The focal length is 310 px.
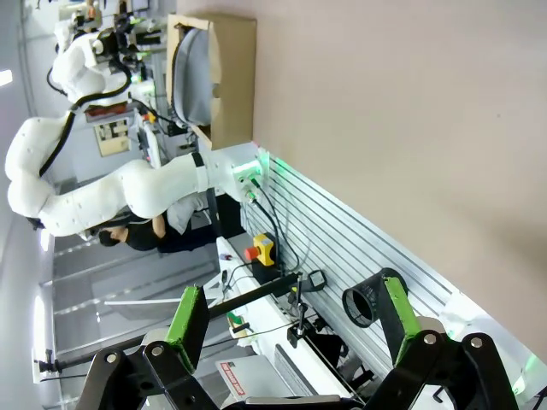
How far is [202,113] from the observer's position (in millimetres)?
589

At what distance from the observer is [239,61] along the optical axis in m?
0.484

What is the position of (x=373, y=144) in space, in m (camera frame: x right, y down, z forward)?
(0.114, -0.077, 0.338)

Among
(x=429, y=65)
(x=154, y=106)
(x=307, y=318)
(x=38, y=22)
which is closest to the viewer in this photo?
(x=429, y=65)

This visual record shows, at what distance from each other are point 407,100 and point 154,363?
301mm

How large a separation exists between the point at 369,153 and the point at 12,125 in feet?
18.363

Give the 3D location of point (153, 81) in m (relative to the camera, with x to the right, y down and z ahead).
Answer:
(-0.866, -0.942, 2.001)

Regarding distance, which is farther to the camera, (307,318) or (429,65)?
(307,318)

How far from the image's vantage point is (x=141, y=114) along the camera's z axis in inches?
96.06

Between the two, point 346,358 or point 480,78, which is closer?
point 480,78

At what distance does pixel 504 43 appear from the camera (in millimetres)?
168

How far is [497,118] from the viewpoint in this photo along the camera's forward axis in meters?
0.201

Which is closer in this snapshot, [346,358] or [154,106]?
[346,358]

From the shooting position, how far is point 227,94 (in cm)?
51.2

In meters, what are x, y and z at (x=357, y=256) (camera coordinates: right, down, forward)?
(0.182, 0.097, 0.652)

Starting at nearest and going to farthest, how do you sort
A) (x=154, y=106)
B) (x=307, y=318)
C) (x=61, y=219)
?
1. (x=61, y=219)
2. (x=307, y=318)
3. (x=154, y=106)

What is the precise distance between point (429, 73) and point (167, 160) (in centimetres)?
256.2

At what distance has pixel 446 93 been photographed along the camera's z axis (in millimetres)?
235

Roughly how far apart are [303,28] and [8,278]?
3878 millimetres

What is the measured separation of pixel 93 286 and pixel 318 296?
13.216 feet

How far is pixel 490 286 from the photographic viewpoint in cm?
24.6

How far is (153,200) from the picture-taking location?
2.490 feet

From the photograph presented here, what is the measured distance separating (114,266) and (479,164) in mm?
4787
